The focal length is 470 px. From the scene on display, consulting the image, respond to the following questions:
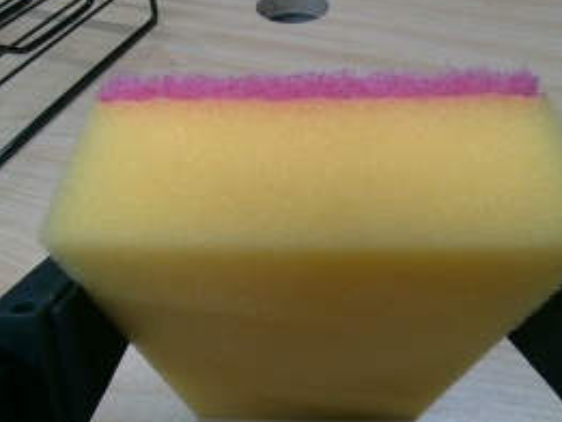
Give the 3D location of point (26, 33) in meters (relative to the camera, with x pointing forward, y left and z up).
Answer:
(0.306, 0.164, 0.115)

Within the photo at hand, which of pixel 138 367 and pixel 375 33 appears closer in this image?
pixel 138 367

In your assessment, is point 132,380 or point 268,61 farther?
point 268,61

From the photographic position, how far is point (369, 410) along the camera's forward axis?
12.4 centimetres

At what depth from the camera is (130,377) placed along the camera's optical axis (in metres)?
0.15

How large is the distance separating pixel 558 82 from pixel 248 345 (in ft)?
0.85

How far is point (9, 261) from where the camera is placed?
0.19 metres

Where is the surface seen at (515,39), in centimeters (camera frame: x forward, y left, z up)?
(28.8, -14.3, 10.4)

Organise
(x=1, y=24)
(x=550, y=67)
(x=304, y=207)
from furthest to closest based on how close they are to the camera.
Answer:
(x=1, y=24) > (x=550, y=67) > (x=304, y=207)

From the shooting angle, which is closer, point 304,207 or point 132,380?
point 304,207

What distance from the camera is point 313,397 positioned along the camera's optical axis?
10.1 cm

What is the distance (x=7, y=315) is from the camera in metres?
0.06

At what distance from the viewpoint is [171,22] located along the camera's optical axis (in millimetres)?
315

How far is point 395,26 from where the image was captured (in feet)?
0.99

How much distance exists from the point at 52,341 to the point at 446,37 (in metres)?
0.29

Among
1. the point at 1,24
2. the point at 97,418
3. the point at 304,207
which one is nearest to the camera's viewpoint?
the point at 304,207

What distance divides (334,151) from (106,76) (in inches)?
10.03

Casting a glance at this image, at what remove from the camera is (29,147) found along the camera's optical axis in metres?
0.23

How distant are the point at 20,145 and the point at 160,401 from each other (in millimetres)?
156

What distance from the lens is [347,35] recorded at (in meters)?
0.30

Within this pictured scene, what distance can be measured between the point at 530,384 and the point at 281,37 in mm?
236

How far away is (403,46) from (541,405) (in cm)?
21.5

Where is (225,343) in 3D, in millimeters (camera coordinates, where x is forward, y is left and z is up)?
(74, 9, -21)
